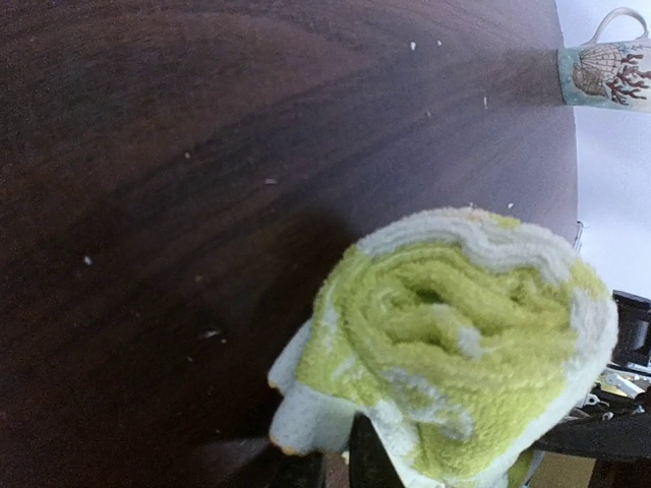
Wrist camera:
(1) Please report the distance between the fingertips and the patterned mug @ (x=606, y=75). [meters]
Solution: Approximately 0.427 meters.
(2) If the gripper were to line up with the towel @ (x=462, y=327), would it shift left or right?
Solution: right
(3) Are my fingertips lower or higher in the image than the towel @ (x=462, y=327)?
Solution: Lower.
